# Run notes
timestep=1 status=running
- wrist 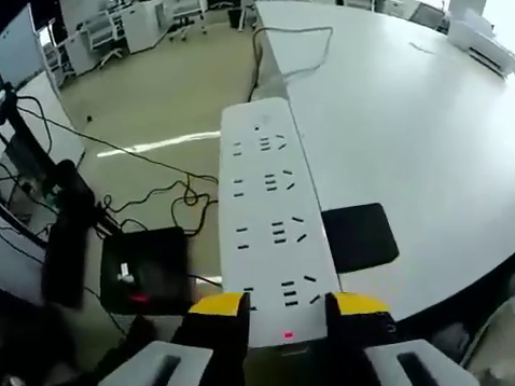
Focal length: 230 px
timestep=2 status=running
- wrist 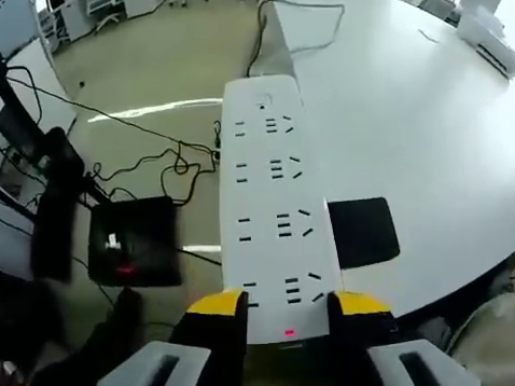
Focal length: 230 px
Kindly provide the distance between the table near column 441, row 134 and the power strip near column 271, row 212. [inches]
9.5in.
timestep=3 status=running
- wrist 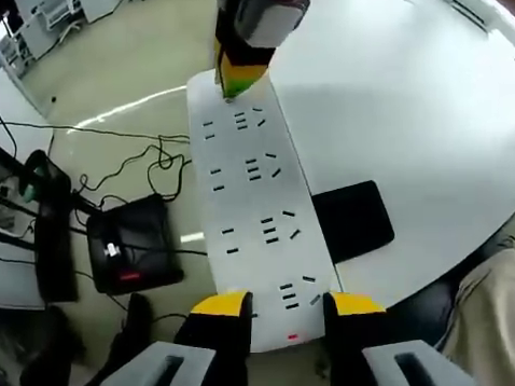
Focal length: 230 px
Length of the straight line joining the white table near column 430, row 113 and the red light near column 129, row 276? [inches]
40.9in.
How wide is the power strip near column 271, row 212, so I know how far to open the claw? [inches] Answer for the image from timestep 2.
2.8in.
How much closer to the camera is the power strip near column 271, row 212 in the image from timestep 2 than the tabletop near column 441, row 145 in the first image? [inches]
3.4in.
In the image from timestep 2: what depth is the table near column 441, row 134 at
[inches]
9.1in.
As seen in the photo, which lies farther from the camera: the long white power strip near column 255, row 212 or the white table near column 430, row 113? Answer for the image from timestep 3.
The white table.
